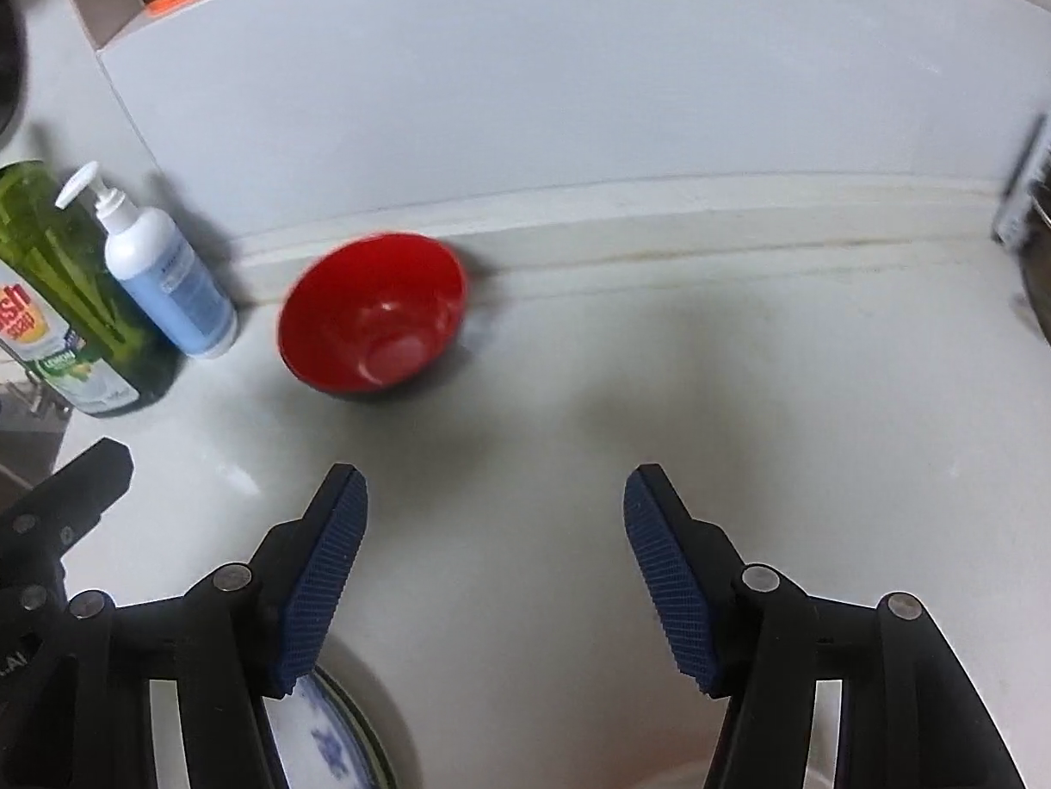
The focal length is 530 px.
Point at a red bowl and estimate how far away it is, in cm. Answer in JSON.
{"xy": [372, 325], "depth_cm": 35.3}
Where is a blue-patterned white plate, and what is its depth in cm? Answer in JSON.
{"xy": [350, 773], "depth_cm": 18.1}
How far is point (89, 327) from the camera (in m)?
0.291
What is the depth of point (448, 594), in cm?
25.9
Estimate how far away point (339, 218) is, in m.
0.365
